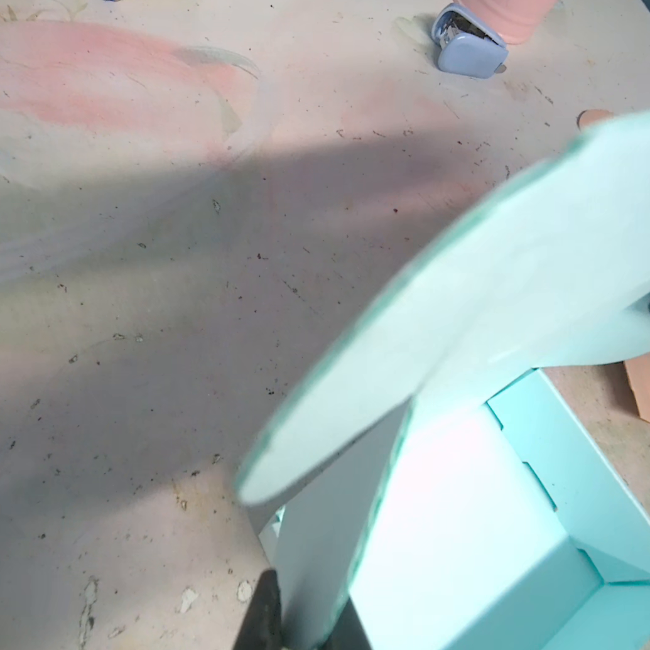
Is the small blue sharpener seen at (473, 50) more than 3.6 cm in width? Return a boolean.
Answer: true
